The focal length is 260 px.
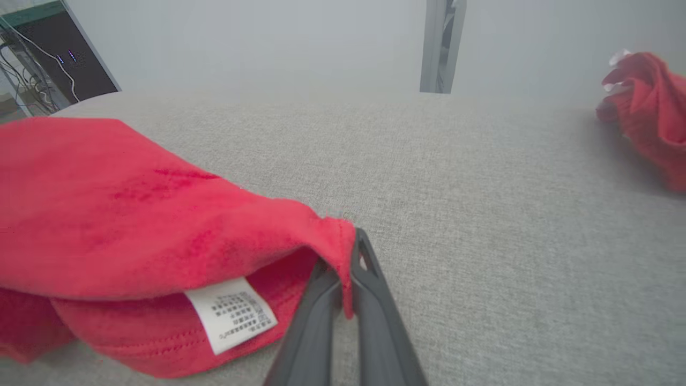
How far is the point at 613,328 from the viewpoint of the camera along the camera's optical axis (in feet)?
0.348

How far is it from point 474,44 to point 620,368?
0.560 meters

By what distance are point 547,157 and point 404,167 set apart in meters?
0.102

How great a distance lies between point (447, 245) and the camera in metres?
0.140

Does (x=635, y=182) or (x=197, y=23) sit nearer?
(x=635, y=182)

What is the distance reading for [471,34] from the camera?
476mm

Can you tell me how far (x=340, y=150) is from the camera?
214mm

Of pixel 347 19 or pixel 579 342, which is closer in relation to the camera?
pixel 579 342

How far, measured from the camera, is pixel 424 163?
0.191m

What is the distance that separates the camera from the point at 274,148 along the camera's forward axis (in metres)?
0.226

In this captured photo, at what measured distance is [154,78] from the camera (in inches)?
29.69

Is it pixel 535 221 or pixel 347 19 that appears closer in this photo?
pixel 535 221

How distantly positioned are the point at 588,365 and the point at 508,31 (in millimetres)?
559

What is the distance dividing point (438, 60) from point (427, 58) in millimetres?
22

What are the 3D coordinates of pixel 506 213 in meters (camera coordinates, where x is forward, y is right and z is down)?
(0.151, 0.095, -0.001)

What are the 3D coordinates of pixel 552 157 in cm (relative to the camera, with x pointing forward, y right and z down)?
(18.4, 15.0, -4.0)

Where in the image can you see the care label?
(232, 314)

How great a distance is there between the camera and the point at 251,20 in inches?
22.17
